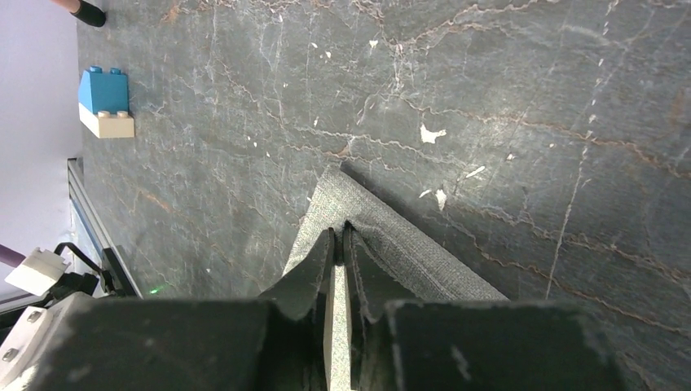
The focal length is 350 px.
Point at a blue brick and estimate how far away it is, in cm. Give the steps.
Position in the image: (104, 97)
Edges: (78, 90), (127, 90)
Apparent span = 127 - 78 = 49 px
True span ~ 5.0 cm
Distance from the camera = focal length * true span / apparent span = 350 * 5.0 / 49 = 35.7 cm
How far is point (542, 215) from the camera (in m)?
0.114
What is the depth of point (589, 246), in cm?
10.6
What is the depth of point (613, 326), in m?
0.105
